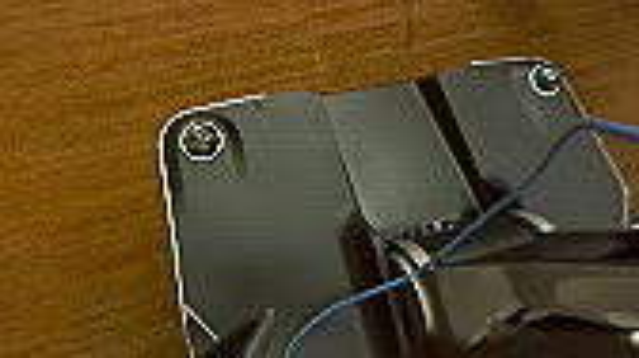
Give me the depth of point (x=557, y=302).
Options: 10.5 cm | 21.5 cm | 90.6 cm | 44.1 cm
21.5 cm
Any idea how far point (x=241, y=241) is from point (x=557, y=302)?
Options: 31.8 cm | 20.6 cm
31.8 cm
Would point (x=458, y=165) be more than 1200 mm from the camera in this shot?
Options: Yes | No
No
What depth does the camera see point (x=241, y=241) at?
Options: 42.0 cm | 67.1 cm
42.0 cm
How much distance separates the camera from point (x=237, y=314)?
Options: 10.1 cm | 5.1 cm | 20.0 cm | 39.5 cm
39.5 cm
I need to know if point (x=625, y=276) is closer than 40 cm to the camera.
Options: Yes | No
Yes
